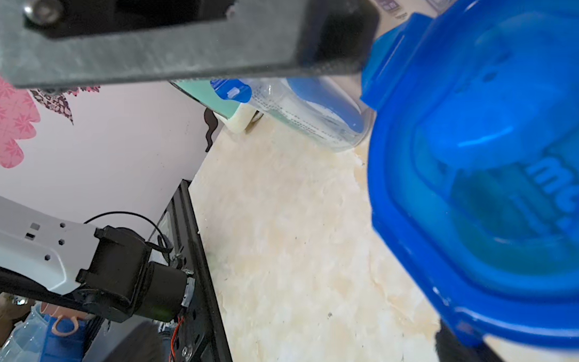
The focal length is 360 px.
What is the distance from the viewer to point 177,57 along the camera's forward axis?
0.078 metres

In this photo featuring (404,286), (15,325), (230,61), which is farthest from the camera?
(15,325)

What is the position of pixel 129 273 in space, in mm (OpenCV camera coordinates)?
(-191, 99, 451)

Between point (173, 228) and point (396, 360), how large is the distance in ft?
1.843

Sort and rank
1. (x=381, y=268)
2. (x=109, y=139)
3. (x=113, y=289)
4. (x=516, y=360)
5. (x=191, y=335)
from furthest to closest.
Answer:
(x=109, y=139) → (x=191, y=335) → (x=113, y=289) → (x=381, y=268) → (x=516, y=360)

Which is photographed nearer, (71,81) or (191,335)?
(71,81)

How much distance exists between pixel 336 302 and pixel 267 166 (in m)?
0.236

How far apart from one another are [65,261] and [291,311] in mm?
248

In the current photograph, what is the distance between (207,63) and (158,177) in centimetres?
76.4

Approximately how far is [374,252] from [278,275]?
0.129 meters

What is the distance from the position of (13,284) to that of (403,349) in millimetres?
420

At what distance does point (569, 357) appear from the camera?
179mm

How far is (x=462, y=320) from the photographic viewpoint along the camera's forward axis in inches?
3.40

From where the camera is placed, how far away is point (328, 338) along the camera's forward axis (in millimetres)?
303

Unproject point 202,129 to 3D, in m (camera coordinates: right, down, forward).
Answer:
(-0.190, -0.110, 0.785)

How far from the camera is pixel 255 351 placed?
14.69 inches

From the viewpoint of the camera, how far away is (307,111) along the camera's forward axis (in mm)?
321

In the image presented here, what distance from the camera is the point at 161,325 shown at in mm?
555

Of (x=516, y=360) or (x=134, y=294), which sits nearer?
(x=516, y=360)

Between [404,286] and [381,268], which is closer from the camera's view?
[404,286]

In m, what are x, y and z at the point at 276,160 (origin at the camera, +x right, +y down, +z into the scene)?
(-0.017, -0.029, 0.491)

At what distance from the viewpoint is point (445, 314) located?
0.294 ft

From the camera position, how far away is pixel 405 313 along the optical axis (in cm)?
25.7
